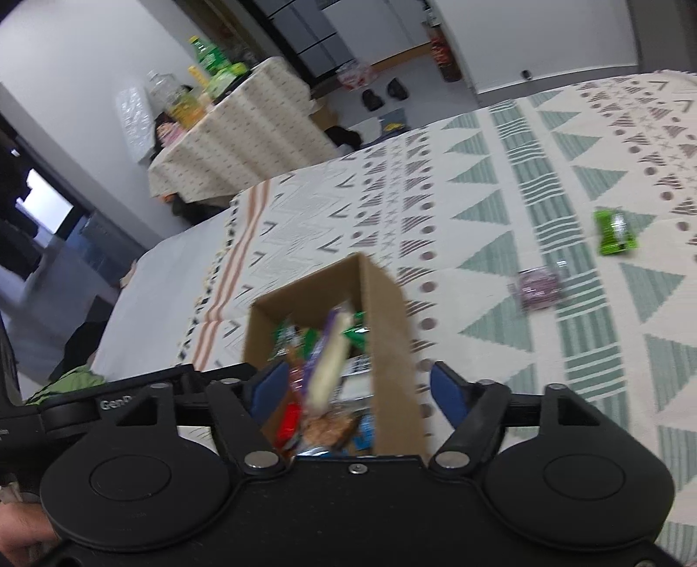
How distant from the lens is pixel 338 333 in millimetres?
326

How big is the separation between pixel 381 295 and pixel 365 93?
1.936 metres

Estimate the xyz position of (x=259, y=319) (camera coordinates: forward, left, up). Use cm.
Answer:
(35.9, 11.1, -3.7)

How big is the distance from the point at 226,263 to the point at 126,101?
1.478 meters

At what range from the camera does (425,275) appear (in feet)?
1.232

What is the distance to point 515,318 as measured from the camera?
0.946 feet

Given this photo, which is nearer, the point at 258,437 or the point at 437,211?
the point at 258,437

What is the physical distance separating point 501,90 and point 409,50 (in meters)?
1.294

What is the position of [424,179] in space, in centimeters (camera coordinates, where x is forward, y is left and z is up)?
(48.2, -10.4, 16.7)

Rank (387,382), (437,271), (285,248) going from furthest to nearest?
(285,248), (437,271), (387,382)

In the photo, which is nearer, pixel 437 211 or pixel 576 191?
pixel 576 191

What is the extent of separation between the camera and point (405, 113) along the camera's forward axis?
1.610 meters

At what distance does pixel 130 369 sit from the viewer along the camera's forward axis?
2.314 feet

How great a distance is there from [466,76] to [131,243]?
2199 mm

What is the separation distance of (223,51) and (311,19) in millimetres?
866

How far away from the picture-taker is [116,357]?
32.02 inches

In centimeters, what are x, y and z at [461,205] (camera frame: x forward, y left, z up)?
(41.1, -14.0, 11.0)

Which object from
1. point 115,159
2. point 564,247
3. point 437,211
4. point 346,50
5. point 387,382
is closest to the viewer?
point 387,382

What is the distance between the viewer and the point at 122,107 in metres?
1.231

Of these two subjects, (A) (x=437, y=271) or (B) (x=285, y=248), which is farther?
(B) (x=285, y=248)

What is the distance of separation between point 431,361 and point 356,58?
265.9 centimetres

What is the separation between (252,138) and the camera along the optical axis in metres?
0.805

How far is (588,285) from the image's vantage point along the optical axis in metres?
0.260
